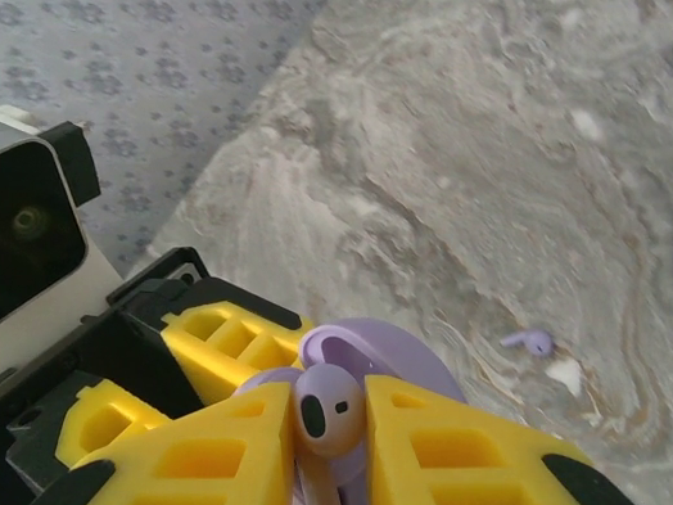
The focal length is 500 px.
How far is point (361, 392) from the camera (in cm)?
8.6
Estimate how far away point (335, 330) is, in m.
0.10
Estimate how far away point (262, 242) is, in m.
0.54
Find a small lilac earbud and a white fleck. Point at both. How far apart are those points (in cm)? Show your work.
Small lilac earbud: at (329, 400), depth ≈ 8.2 cm
White fleck: at (564, 370), depth ≈ 29.8 cm
Difference in the image plane ≈ 15.7 cm
Depth difference = 29.8 - 8.2 = 21.6 cm
Distance = sqrt(difference in the image plane^2 + depth difference^2) = sqrt(15.7^2 + 21.6^2) = 26.7 cm
